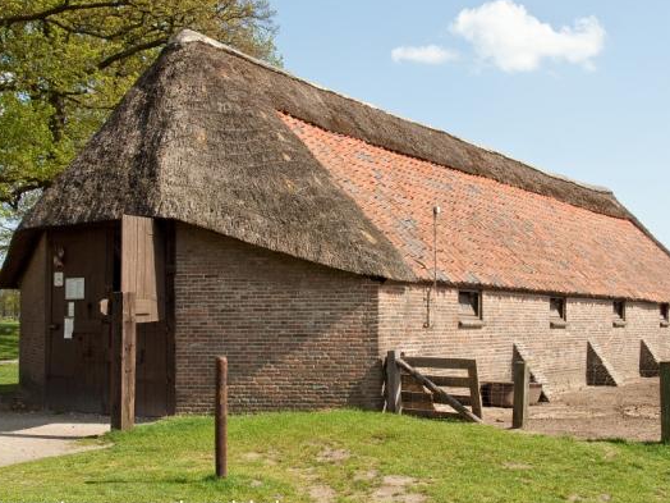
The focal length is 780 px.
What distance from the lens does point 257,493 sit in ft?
26.8

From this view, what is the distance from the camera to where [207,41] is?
55.8 feet

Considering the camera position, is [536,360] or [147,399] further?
[536,360]

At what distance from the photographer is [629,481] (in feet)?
28.4

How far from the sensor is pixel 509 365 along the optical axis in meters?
17.1

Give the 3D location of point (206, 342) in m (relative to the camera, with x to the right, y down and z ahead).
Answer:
(-2.20, 1.55, 13.37)

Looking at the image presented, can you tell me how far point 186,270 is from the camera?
13546 mm

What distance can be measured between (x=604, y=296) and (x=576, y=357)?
2.52 metres

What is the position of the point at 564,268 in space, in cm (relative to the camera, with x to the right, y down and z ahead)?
(628, 45, 2110)

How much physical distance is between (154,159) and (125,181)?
24.6 inches

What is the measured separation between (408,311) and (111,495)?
7.25 m

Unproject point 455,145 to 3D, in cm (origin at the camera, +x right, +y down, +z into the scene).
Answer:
(372, -327, 2384)

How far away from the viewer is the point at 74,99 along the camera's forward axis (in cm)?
2529

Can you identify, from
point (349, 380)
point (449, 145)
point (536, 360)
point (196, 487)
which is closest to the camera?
point (196, 487)

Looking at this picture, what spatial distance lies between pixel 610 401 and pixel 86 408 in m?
10.7

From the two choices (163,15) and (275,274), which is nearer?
(275,274)

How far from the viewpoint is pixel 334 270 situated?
1321 centimetres

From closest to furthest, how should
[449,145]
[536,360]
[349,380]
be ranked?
1. [349,380]
2. [536,360]
3. [449,145]

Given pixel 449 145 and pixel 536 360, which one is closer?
pixel 536 360

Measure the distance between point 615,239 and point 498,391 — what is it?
52.4ft

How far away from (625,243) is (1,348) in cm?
2600

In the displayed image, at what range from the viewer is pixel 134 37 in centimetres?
2784

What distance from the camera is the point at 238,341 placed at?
13317 millimetres
